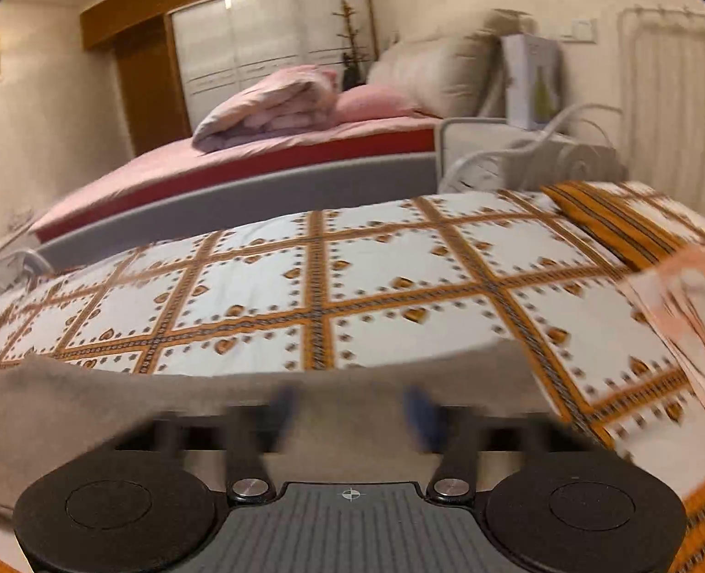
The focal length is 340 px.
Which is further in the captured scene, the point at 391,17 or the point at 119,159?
the point at 119,159

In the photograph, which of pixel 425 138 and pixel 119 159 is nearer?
pixel 425 138

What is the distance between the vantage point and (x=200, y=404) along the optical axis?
0.26 metres

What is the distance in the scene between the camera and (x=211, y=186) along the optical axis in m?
1.13

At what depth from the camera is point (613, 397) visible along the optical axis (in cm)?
22.3

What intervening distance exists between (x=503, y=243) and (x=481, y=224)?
0.232 ft

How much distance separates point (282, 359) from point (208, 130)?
1.23 metres

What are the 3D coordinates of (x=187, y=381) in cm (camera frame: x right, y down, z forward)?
(-15.4, 8.6, 28.5)

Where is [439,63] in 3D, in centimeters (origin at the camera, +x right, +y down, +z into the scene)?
(34.3, -89.6, 112.7)

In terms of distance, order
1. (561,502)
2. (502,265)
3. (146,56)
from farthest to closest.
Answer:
(146,56) > (502,265) > (561,502)

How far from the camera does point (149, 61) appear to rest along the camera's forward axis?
9.724ft

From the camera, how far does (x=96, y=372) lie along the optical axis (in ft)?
0.96

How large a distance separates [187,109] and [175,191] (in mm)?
3017

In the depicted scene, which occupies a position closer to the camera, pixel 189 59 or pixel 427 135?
pixel 427 135

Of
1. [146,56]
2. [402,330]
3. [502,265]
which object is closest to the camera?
[402,330]

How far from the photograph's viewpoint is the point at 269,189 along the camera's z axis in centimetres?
111.3

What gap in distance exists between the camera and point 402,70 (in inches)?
61.58

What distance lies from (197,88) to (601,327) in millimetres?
4191

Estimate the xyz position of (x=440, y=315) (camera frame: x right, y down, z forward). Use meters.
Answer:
(0.089, 0.029, 0.342)

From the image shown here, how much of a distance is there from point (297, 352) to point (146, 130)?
450.7 centimetres

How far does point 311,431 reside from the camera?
0.24 m

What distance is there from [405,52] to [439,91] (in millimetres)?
759

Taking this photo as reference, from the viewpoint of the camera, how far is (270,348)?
0.33m
